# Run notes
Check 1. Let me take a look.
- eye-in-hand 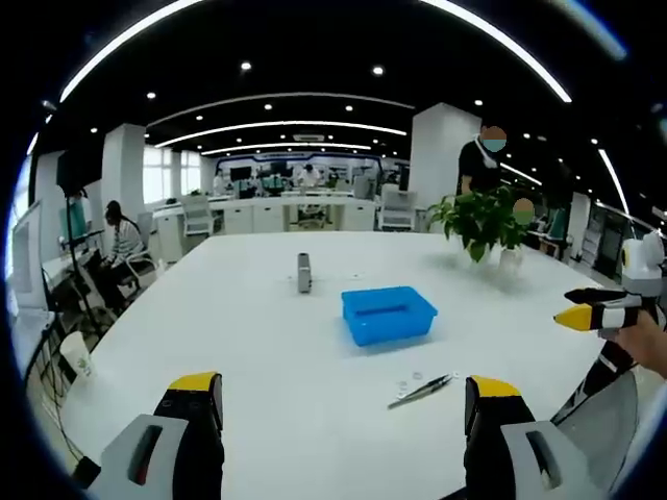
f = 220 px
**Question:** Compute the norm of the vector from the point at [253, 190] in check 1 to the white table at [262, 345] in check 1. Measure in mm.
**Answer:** Around 5425 mm

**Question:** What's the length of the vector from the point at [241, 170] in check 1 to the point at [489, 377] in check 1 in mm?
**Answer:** Around 5908 mm

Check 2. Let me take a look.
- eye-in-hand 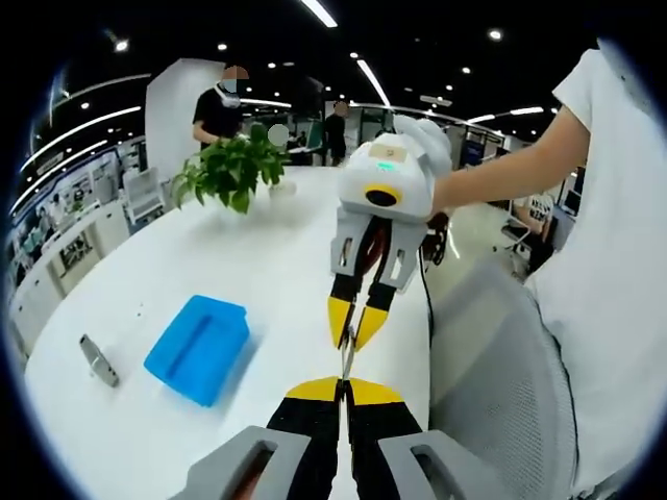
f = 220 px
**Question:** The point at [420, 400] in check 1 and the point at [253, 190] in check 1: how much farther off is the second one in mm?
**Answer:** Around 4592 mm

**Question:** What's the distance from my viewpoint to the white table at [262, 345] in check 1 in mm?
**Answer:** Around 364 mm

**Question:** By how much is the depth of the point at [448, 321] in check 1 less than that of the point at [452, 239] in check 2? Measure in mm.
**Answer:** 1972 mm

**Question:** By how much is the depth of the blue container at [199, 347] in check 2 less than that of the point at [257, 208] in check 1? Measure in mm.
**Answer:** 2231 mm

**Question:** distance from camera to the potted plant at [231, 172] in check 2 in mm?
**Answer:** Around 483 mm

